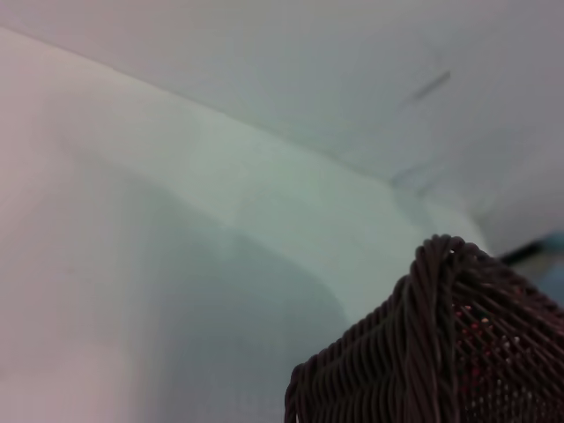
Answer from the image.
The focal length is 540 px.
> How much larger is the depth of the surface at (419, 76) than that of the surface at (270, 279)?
About 8.8 cm
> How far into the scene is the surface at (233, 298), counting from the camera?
About 37.1 cm
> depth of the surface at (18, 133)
About 31.4 cm
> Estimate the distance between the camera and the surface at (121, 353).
About 28.7 cm
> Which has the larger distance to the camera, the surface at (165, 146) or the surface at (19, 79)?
The surface at (165, 146)
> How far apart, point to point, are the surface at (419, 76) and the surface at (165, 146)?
About 24.8 cm
